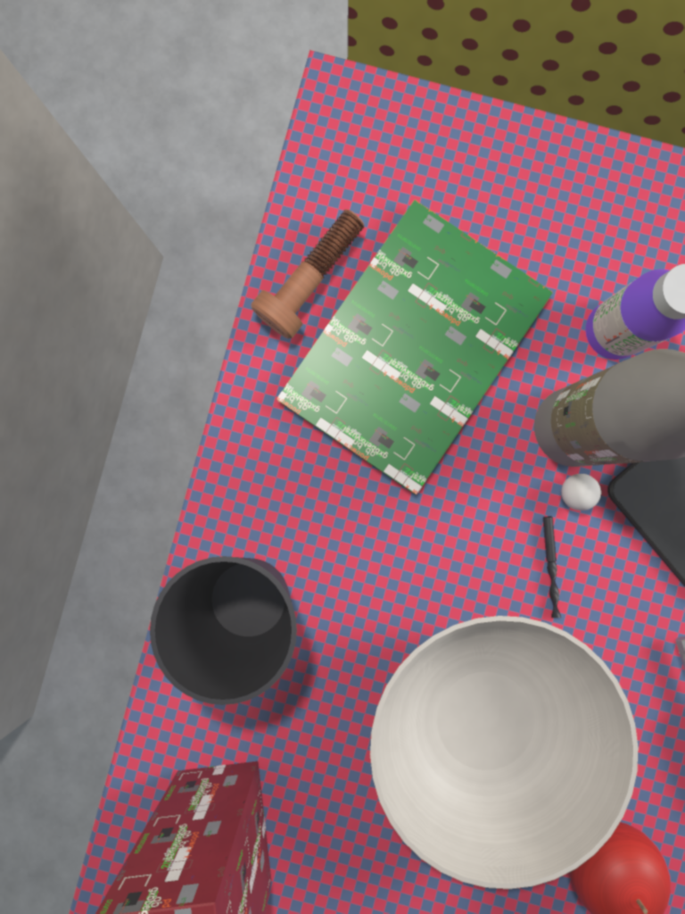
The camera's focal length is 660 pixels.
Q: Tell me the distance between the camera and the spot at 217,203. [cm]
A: About 123.9 centimeters
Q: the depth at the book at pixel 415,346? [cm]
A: About 48.1 centimeters
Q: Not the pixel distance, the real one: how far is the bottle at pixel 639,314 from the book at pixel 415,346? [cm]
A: About 15.1 centimeters
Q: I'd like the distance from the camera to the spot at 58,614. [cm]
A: About 119.0 centimeters
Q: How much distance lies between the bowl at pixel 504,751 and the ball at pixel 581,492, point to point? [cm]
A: About 19.7 centimeters
